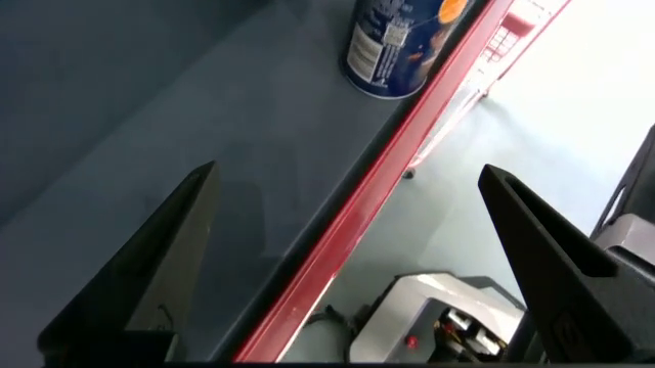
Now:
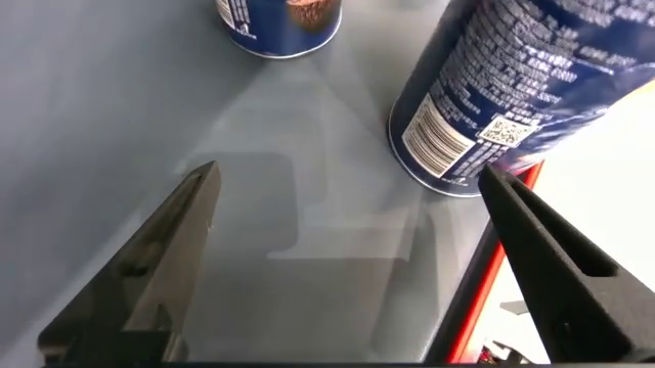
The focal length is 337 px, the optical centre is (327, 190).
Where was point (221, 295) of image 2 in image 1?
[239, 119]
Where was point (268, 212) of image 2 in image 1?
[271, 78]
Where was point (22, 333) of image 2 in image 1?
[119, 128]
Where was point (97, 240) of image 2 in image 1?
[163, 85]
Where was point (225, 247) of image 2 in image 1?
[243, 94]
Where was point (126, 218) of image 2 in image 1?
[181, 74]
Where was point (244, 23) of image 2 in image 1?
out of view
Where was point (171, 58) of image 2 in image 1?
out of view
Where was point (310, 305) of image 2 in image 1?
[294, 127]
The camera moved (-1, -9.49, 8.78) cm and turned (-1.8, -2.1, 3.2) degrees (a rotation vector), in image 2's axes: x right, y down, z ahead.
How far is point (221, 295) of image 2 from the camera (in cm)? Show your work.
Match in image 1: (239, 119)
Lens distortion: small
Without the rotation = (239, 119) rotated by (1.8, 2.1, -3.2) degrees = (247, 113)
Parallax in y = 113 − 295 = -182 px
Pixels from centre = 113 − 190 = -77 px
Depth = (focal length × move down − pixels from centre × move ahead) ÷ parallax = (337 × (-9.49) − (-77) × 8.78) ÷ (-182) = (-3198.13 − (-676.06)) ÷ (-182) = -2522.07 ÷ (-182) = 13.9 cm
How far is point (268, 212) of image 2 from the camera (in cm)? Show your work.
Match in image 1: (271, 78)
Lens distortion: small
Without the rotation = (271, 78) rotated by (1.8, 2.1, -3.2) degrees = (277, 70)
Parallax in y = 70 − 212 = -142 px
Pixels from centre = 70 − 190 = -120 px
Depth = (focal length × move down − pixels from centre × move ahead) ÷ parallax = (337 × (-9.49) − (-120) × 8.78) ÷ (-142) = (-3198.13 − (-1053.6)) ÷ (-142) = -2144.53 ÷ (-142) = 15.1 cm
